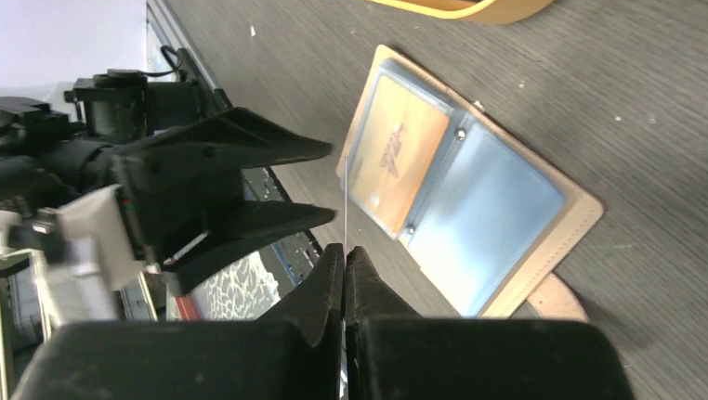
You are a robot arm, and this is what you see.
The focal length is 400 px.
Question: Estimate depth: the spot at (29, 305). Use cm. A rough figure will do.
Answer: It's roughly 347 cm from the lens.

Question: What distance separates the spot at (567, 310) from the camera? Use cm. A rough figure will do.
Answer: Close to 19 cm.

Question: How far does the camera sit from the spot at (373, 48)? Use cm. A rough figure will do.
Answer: The depth is 27 cm.

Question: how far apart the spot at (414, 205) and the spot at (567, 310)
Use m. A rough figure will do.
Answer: That's roughly 0.10 m.

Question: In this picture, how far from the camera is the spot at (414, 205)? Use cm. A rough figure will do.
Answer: I'd say 24 cm.

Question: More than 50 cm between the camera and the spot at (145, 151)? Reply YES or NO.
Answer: NO

